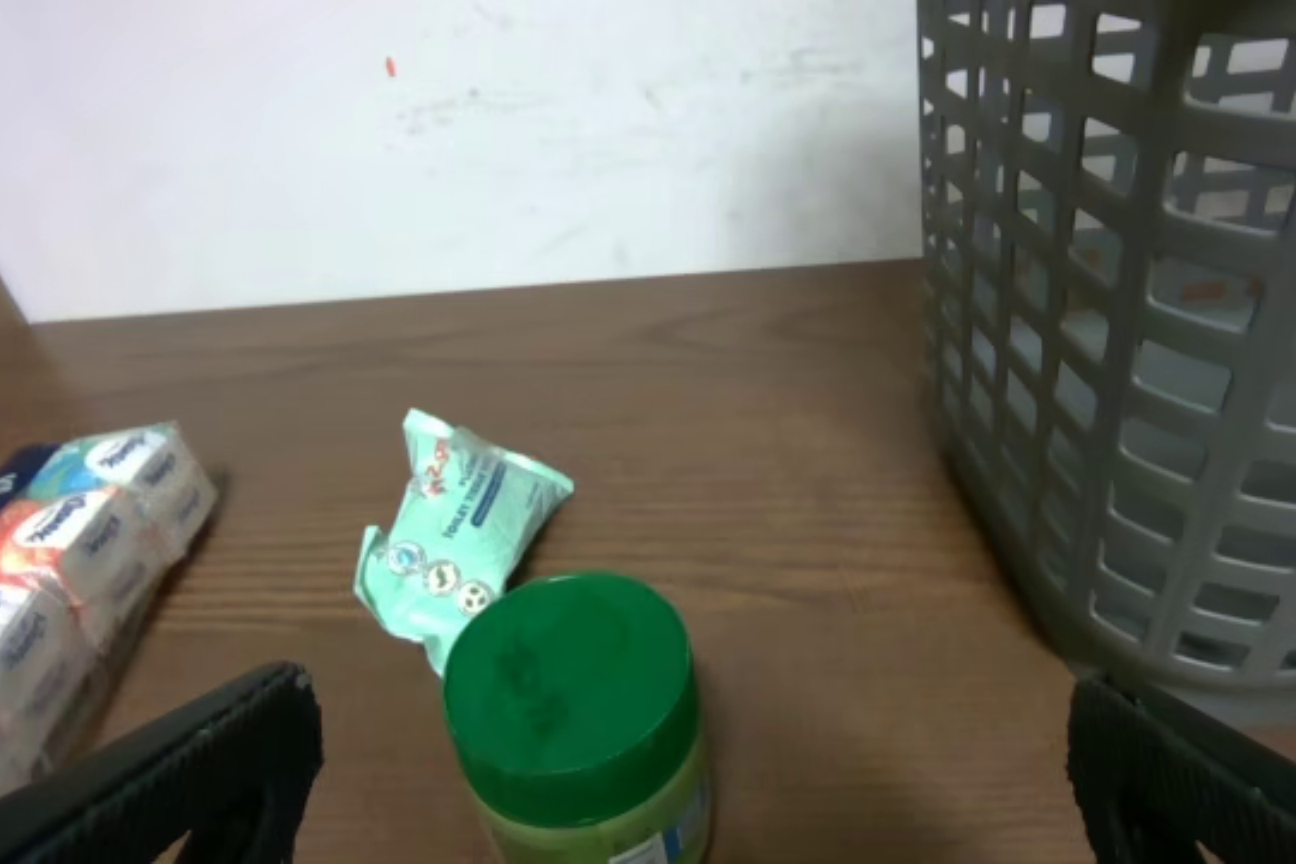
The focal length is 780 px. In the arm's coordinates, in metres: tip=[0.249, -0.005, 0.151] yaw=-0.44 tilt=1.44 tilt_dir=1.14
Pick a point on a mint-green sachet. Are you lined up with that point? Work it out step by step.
Mint-green sachet: pixel (483, 495)
Where the gripper would land if it went straight down: below the image
Offset right in the image ≈ -0.097 m
Offset up in the image ≈ 0.206 m
Image right, in the arm's axes = (cos(yaw), sin(yaw)) = (cos(-0.44), sin(-0.44)) = (0.905, -0.426)
Image up, in the arm's axes = (-sin(yaw), cos(yaw)) = (0.426, 0.905)
Move = offset right × image right + offset up × image up = -0.097 × (0.905, -0.426) + 0.206 × (0.426, 0.905) = (0.000, 0.228) m
Goal = tip + move = (0.249, -0.005) + (0.000, 0.228) = (0.249, 0.223) m
Distance to move = √(0.000² + 0.228²) = 0.228 m
Lined up (within 0.02 m)? 0.228 ≥ 0.02, so no
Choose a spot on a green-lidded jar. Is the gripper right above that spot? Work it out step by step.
Green-lidded jar: pixel (570, 675)
Where the gripper would land if it went straight down: below the image
Offset right in the image ≈ -0.036 m
Offset up in the image ≈ 0.074 m
Image right, in the arm's axes = (cos(yaw), sin(yaw)) = (cos(-0.44), sin(-0.44)) = (0.905, -0.426)
Image up, in the arm's axes = (-sin(yaw), cos(yaw)) = (0.426, 0.905)
Move = offset right × image right + offset up × image up = -0.036 × (0.905, -0.426) + 0.074 × (0.426, 0.905) = (-0.001, 0.082) m
Goal = tip + move = (0.249, -0.005) + (-0.001, 0.082) = (0.248, 0.077) m
Distance to move = √((-0.001)² + 0.082²) = 0.082 m
Lined up (within 0.02 m)? 0.082 ≥ 0.02, so no
